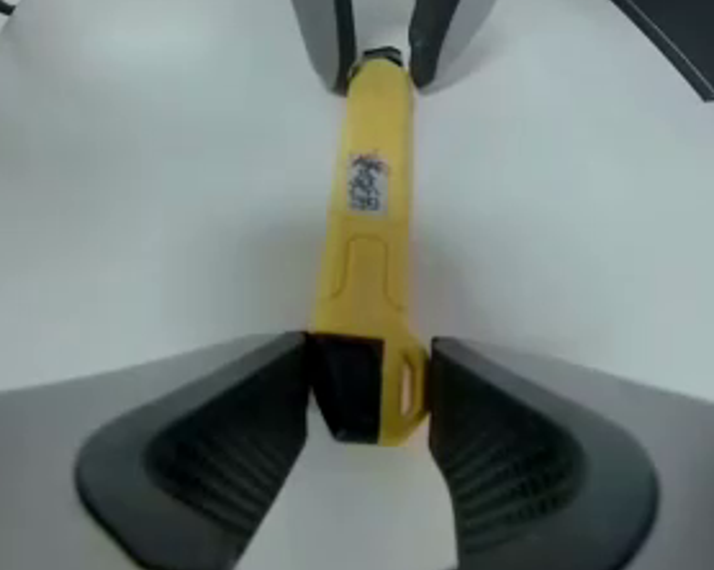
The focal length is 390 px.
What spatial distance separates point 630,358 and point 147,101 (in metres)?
0.232

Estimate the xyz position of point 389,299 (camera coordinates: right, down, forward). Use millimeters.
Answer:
(10, 5, 124)

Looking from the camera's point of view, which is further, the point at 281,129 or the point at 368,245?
the point at 281,129

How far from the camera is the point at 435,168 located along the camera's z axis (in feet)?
0.505

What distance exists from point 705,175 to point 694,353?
105 mm

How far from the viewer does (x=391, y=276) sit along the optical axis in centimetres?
12.6

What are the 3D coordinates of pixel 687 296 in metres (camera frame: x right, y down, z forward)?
(0.142, 0.015, 0.143)

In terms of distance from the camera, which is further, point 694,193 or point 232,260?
point 694,193

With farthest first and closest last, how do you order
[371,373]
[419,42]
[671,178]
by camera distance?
[671,178], [419,42], [371,373]

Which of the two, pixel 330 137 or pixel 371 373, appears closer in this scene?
pixel 371 373

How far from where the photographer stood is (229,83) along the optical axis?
16.1 centimetres

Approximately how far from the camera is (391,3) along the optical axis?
0.631 ft

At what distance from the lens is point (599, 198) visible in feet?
0.508

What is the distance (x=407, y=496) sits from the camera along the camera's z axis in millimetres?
118

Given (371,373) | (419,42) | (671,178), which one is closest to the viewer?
(371,373)

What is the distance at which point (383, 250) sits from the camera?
12.7 centimetres

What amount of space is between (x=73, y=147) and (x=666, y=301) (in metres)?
0.265

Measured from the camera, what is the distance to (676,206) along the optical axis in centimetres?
15.7

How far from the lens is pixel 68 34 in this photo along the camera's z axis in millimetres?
165

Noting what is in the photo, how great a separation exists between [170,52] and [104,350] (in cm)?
14.7

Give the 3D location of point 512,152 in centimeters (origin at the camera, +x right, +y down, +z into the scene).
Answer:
(7.1, -5.7, 16.0)

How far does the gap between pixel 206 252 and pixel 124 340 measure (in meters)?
0.040

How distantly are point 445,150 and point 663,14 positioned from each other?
21.8 cm
